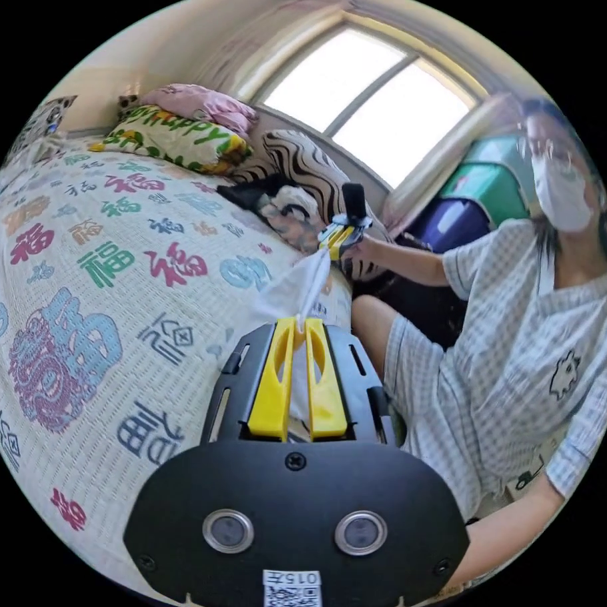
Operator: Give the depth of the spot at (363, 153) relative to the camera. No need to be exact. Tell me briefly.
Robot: Along the camera's viewing axis, the spot at (363, 153) is 127 centimetres out.
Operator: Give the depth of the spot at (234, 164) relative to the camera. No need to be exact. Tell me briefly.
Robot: Along the camera's viewing axis, the spot at (234, 164) is 105 centimetres out.
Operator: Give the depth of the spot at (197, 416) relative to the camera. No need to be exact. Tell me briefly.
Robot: Along the camera's viewing axis, the spot at (197, 416) is 19 centimetres out.
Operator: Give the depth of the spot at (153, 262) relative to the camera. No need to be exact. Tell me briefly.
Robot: Along the camera's viewing axis, the spot at (153, 262) is 30 centimetres out.
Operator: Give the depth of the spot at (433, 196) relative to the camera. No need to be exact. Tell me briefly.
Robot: Along the camera's viewing axis, the spot at (433, 196) is 97 centimetres out.
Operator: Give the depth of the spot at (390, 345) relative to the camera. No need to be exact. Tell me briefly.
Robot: Along the camera's viewing axis, the spot at (390, 345) is 56 centimetres out.
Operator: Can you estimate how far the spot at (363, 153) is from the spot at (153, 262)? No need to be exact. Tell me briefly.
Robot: Measured in 3D, the distance from the spot at (153, 262) to the spot at (363, 153) is 175 centimetres.
